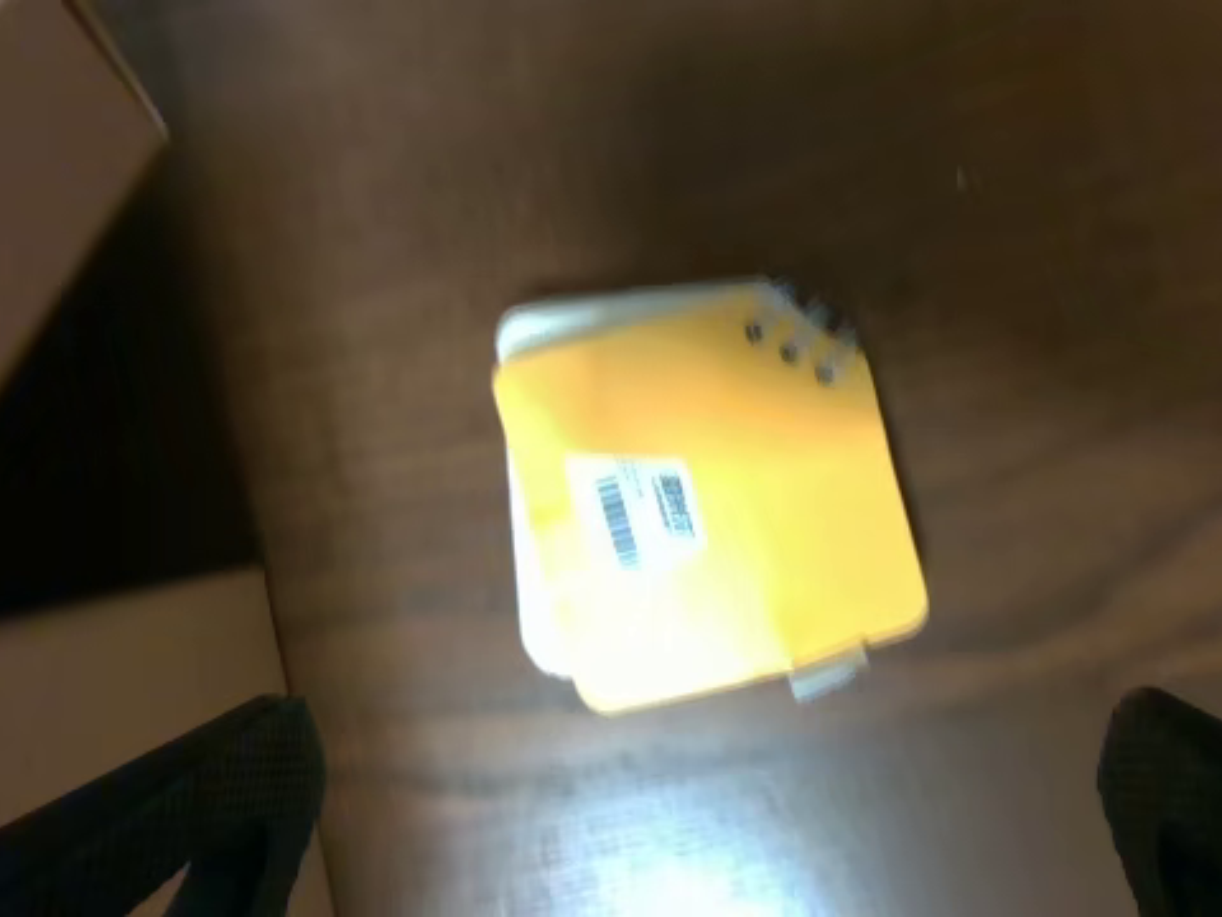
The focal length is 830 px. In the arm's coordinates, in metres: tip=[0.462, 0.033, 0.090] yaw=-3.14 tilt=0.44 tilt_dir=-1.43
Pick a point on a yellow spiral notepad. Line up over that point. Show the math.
Yellow spiral notepad: pixel (716, 551)
Spot straight below the gripper: (732, 620)
Offset right in the image ≈ -0.004 m
Offset up in the image ≈ 0.015 m
Image right, in the arm's axes = (cos(yaw), sin(yaw)) = (cos(-3.14), sin(-3.14)) = (-1.000, -0.002)
Image up, in the arm's axes = (-sin(yaw), cos(yaw)) = (0.002, -1.000)
Move = offset right × image right + offset up × image up = -0.004 × (-1.000, -0.002) + 0.015 × (0.002, -1.000) = (0.004, -0.015) m
Target = tip + move = (0.462, 0.033) + (0.004, -0.015) = (0.466, 0.018) m
Length of the move = √(0.004² + (-0.015)²) = 0.016 m
Already lined up (within 0.02 m)? 0.016 < 0.02, so yes
